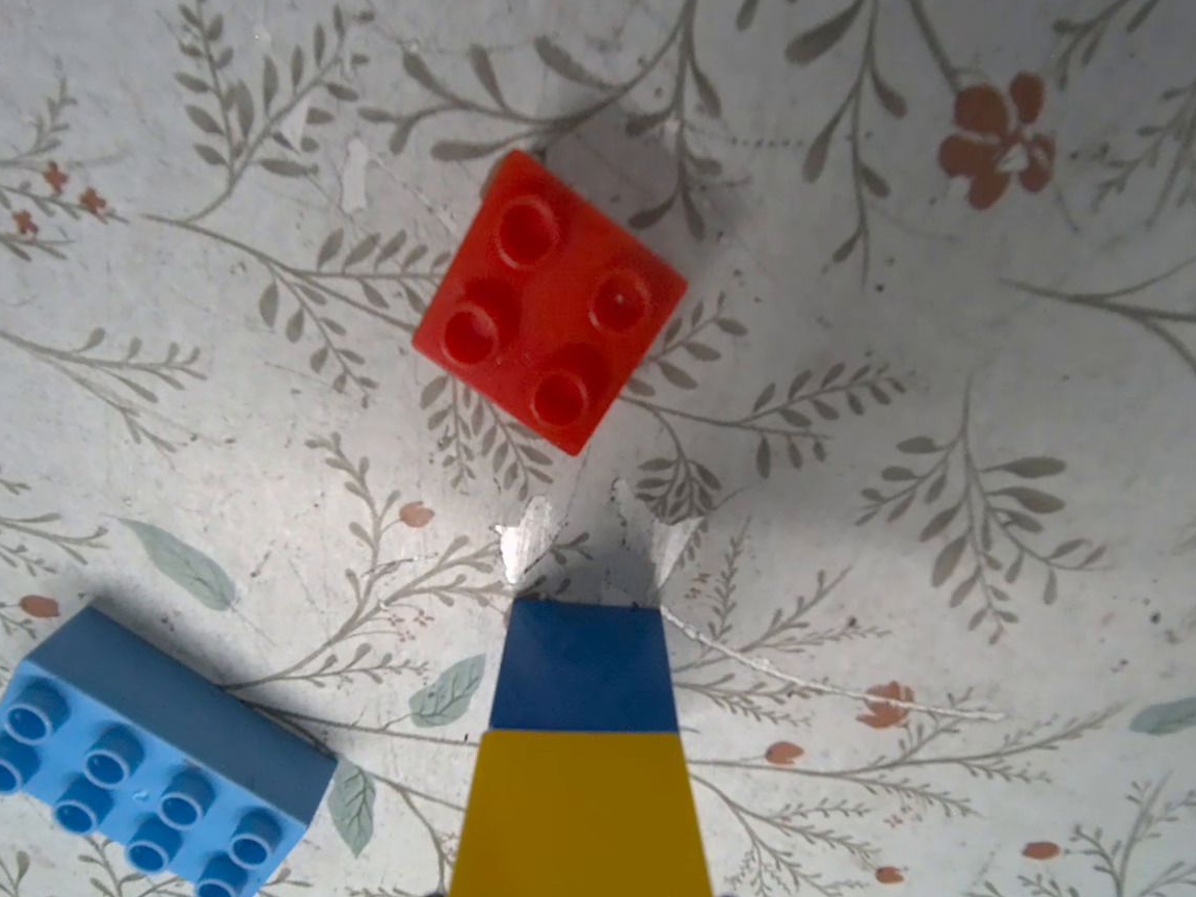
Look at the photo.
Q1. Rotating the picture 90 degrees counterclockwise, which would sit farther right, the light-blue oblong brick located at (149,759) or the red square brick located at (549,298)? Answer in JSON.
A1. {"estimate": "the light-blue oblong brick"}

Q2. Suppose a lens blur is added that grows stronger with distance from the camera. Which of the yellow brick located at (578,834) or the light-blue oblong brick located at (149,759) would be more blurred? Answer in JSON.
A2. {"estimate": "the light-blue oblong brick"}

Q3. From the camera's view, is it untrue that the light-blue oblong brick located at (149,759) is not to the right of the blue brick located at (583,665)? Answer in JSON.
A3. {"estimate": "no"}

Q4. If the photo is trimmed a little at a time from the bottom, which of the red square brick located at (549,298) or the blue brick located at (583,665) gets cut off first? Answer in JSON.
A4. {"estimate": "the blue brick"}

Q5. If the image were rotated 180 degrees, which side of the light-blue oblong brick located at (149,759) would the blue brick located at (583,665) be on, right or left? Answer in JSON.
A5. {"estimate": "left"}

